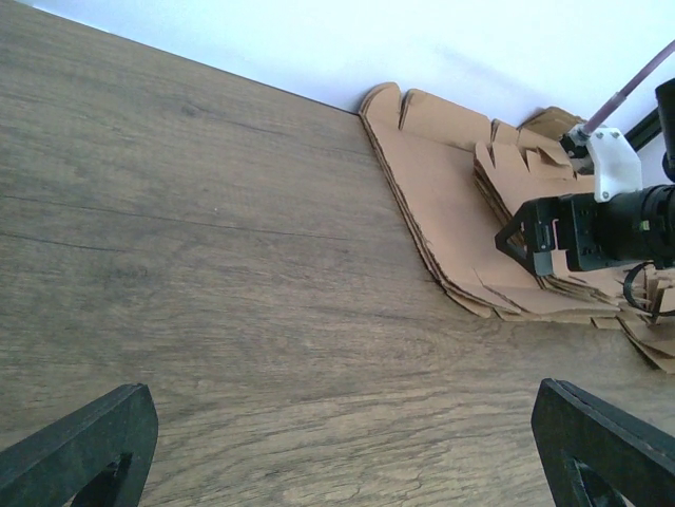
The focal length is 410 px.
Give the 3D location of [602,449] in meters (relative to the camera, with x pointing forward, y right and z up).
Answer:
(0.070, 0.045, -0.033)

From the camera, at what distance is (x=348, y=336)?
303mm

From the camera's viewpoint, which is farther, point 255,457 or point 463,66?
point 463,66

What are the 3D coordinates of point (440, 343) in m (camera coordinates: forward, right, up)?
(0.344, 0.082, -0.072)

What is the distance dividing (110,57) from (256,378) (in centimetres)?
32.3

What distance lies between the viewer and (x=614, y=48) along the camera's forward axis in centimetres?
59.2

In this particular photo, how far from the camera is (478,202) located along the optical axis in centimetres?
52.1

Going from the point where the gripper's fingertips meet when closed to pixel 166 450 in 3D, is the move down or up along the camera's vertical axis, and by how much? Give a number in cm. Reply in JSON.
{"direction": "down", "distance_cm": 6.1}

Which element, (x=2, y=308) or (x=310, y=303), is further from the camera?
(x=310, y=303)

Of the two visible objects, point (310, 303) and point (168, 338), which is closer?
point (168, 338)

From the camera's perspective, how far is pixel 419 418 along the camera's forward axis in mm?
287

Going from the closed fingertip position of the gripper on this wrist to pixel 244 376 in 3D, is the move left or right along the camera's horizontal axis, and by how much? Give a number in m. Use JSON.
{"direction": "left", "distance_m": 0.059}

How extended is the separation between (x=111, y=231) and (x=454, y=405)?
0.269 meters

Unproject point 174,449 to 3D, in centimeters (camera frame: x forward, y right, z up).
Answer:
(20.5, -8.4, -9.6)

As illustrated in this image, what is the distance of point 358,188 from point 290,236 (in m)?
0.122

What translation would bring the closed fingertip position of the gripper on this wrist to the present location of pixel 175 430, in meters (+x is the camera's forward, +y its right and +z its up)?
(0.115, -0.086, -0.054)

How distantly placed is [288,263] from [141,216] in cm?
10.8

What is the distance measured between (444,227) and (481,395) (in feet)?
0.605

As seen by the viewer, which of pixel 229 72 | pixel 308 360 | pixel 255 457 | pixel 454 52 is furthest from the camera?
pixel 454 52

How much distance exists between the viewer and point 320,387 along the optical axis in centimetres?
26.5

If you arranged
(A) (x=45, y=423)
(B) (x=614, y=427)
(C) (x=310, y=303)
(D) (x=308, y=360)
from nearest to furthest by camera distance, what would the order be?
(B) (x=614, y=427), (A) (x=45, y=423), (D) (x=308, y=360), (C) (x=310, y=303)

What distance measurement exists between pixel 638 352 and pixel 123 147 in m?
0.602

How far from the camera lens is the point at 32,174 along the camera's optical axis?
0.260 m

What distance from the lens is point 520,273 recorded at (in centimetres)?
44.7

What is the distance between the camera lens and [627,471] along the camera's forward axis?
65 mm

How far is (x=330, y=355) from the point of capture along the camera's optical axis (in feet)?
0.933

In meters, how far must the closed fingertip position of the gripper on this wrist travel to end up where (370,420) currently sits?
0.188
